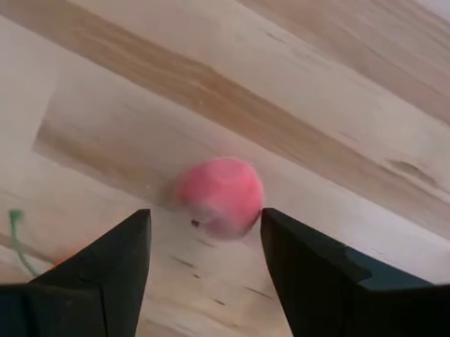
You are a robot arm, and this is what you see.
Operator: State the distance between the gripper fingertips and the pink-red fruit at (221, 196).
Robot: 1.7 centimeters
